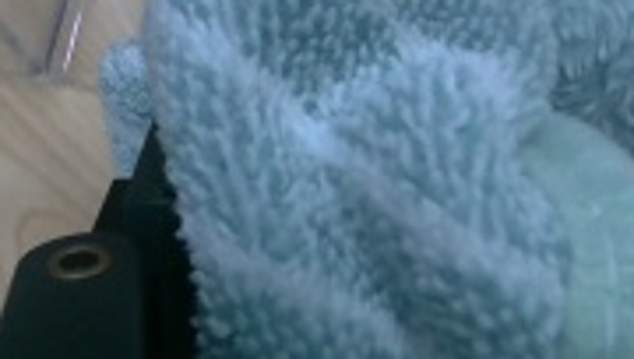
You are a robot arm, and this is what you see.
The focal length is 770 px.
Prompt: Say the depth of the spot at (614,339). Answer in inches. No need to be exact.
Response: 3in

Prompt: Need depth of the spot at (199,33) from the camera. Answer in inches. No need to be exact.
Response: 3in

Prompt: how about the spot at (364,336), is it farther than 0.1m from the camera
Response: No

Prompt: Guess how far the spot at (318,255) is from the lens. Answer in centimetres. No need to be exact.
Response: 7cm

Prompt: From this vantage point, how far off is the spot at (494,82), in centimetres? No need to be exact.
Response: 8cm

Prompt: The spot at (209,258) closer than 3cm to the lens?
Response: No

